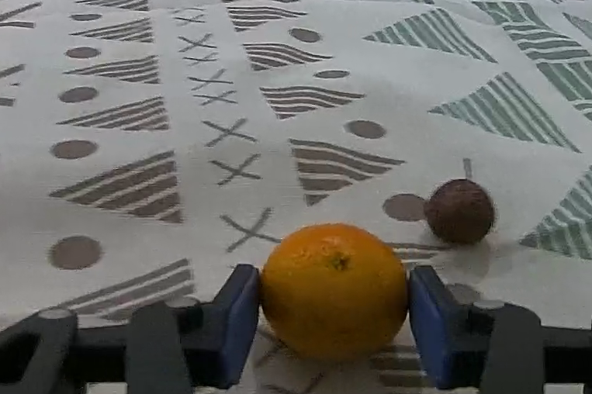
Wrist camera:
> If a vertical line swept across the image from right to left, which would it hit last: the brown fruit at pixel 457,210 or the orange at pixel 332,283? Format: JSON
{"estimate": "the orange"}
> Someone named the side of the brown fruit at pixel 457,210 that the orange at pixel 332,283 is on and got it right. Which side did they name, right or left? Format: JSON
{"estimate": "left"}
